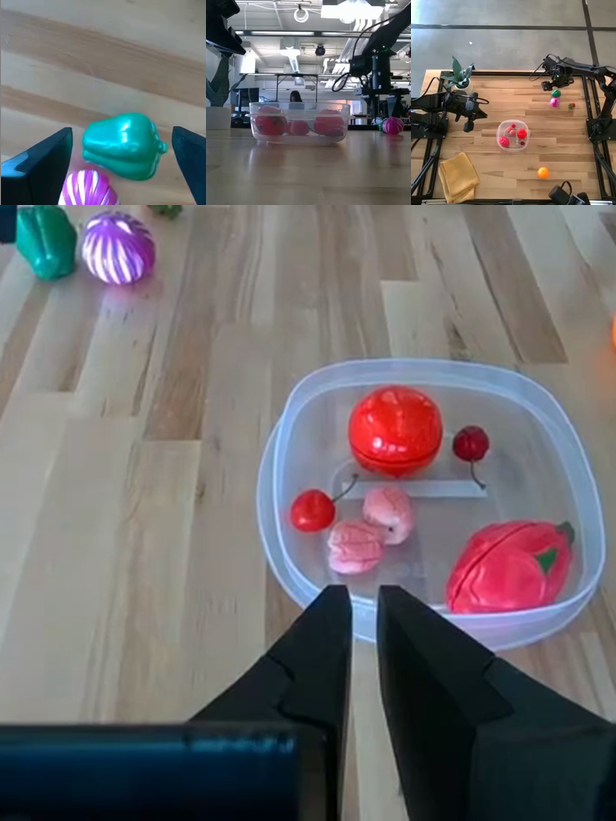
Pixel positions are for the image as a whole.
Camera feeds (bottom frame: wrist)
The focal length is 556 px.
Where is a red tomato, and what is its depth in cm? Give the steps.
Position in the image: (394, 430)
Edges: (348, 431), (442, 431)
Size in the image = 442 − 348 = 94 px
Physical size ≈ 5.3 cm
Depth = focal length × physical size / size in the image = 556 × 5.3 / 94 = 31.3 cm
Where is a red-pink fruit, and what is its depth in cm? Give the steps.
Position in the image: (509, 563)
Edges: (454, 566), (569, 566)
Size in the image = 569 − 454 = 115 px
Physical size ≈ 5.5 cm
Depth = focal length × physical size / size in the image = 556 × 5.5 / 115 = 26.6 cm
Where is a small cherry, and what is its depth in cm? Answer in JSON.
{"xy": [471, 443], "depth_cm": 33.8}
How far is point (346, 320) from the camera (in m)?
0.435
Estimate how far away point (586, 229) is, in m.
0.526
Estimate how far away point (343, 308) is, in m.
0.445
